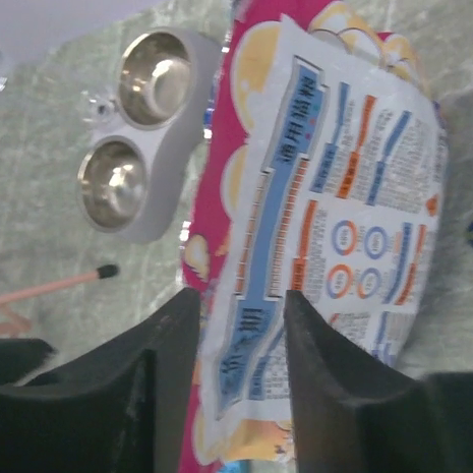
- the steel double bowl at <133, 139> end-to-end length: 27.6 cm
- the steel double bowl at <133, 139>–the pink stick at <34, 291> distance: 25.8 cm
